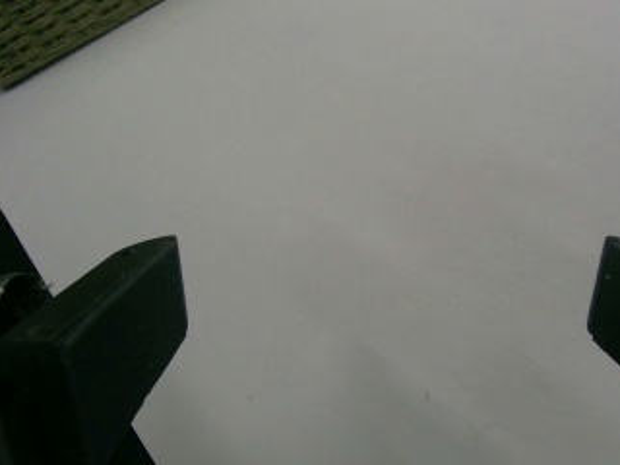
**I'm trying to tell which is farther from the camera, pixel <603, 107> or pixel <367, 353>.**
pixel <603, 107>

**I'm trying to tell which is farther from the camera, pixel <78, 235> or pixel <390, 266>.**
pixel <78, 235>

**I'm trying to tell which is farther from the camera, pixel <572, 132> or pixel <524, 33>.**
pixel <524, 33>

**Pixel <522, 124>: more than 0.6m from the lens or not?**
Nope.

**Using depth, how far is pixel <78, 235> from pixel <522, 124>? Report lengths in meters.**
0.274

